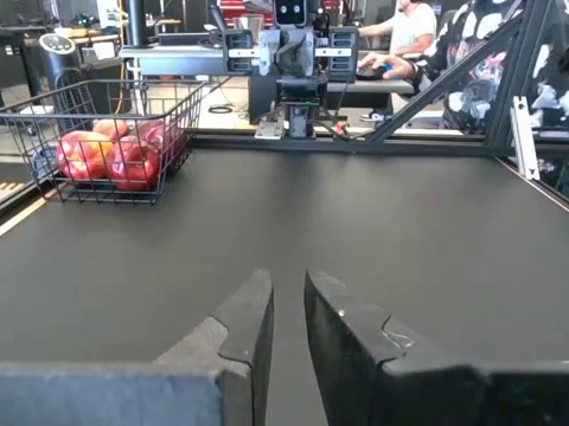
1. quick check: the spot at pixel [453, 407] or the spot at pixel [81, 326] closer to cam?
That would be the spot at pixel [453, 407].
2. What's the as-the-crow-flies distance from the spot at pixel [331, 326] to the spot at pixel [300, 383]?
It's about 209 mm.
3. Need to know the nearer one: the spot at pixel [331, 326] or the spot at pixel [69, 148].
That would be the spot at pixel [331, 326].
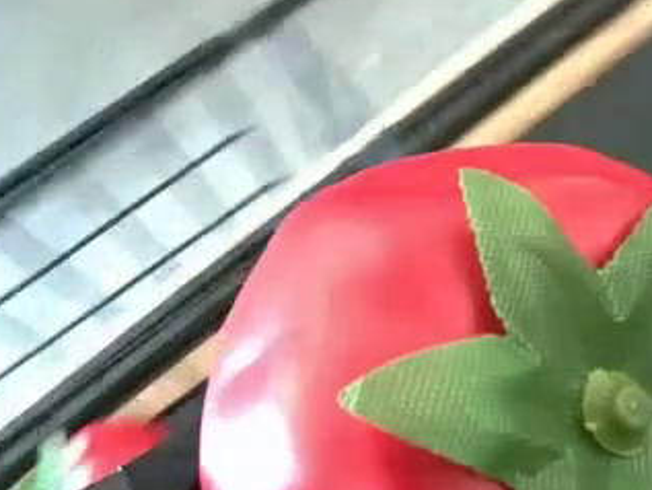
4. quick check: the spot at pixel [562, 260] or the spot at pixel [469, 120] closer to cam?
That would be the spot at pixel [562, 260].
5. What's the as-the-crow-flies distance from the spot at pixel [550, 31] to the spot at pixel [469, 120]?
It's about 61 mm.
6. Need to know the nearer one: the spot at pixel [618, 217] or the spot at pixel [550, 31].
That would be the spot at pixel [618, 217].
